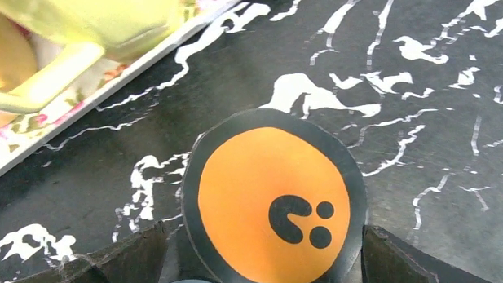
### To keep the yellow cup at (110, 24) in view, which half of the photo should you cover, the left or right?
right

### Does dragging the yellow cup at (110, 24) rightward take it away from the middle of the image?
no

